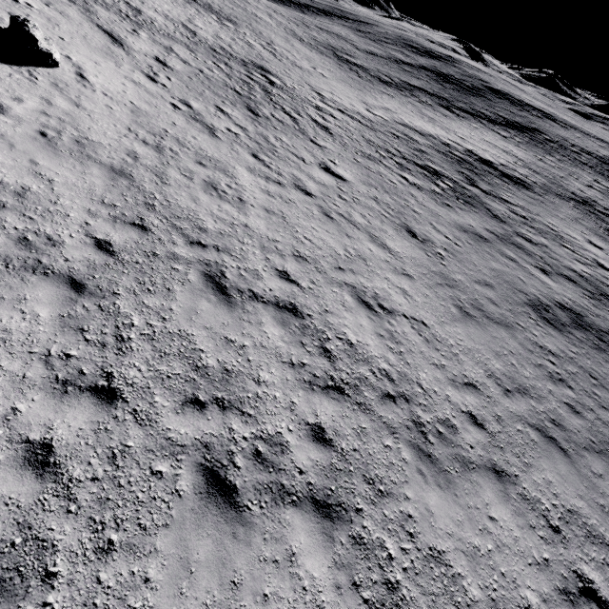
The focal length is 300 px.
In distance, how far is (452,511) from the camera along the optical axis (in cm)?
569

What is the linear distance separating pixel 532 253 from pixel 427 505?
1540cm

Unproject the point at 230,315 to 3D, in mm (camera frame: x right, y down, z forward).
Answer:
(-1607, 239, 6637)

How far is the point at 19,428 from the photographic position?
160 inches

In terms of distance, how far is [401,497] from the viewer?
5.51m

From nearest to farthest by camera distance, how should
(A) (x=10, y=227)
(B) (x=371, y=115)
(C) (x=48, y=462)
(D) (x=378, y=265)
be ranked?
(C) (x=48, y=462), (A) (x=10, y=227), (D) (x=378, y=265), (B) (x=371, y=115)

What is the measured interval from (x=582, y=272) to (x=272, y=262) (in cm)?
1746

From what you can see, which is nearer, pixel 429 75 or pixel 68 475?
pixel 68 475

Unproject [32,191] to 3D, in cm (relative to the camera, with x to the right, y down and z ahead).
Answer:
(-582, -242, 653)

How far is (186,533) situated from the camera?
4.07 meters

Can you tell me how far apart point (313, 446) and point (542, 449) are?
6156 mm

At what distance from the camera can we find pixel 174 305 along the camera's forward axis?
20.4 feet

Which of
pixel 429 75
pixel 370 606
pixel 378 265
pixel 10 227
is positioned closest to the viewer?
pixel 370 606

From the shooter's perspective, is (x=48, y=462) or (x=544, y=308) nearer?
(x=48, y=462)

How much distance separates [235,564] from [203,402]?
7.53ft

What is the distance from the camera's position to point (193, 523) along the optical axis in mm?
4160

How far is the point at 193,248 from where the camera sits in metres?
7.46

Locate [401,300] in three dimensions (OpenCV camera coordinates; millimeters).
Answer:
(3008, -133, 9484)

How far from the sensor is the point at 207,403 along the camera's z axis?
17.2ft

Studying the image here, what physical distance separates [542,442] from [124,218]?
1166cm

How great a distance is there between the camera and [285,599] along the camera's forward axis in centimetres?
406

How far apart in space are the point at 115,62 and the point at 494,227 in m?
19.4

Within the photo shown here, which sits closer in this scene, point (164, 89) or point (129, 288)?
point (129, 288)
